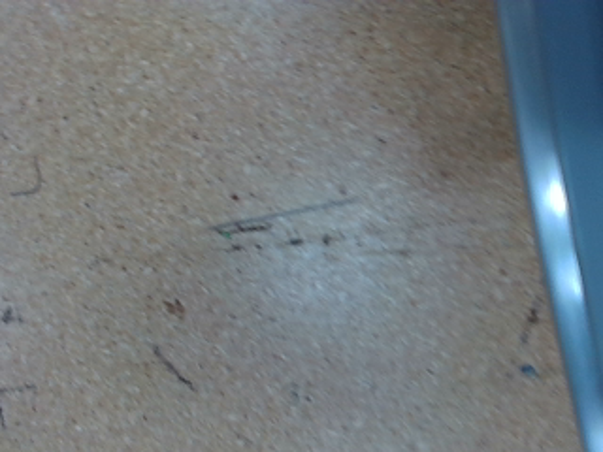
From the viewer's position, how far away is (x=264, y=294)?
0.24 metres

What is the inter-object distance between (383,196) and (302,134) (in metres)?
0.04

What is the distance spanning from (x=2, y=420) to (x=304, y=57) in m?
0.20

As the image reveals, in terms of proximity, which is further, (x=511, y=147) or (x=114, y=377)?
(x=114, y=377)

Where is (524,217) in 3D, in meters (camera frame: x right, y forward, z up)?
(0.082, 0.223, 0.002)

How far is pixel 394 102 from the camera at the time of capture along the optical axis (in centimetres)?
22.1

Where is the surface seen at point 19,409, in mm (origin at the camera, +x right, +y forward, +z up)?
(-126, 252, -81)

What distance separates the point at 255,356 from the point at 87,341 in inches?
2.82

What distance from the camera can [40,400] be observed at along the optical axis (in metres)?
0.25

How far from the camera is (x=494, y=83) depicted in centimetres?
21.7

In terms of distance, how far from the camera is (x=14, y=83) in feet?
0.76

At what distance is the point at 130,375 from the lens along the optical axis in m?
0.24

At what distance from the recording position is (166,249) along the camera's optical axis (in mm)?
237

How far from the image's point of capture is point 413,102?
0.22 meters

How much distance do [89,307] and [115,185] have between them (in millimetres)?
53

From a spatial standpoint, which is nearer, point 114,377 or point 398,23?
point 398,23

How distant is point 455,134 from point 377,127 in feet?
0.10

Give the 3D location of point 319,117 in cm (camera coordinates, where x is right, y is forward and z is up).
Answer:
(0.3, 22.4, 4.1)

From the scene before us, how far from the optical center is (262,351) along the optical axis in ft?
0.78

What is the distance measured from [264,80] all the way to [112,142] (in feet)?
0.22
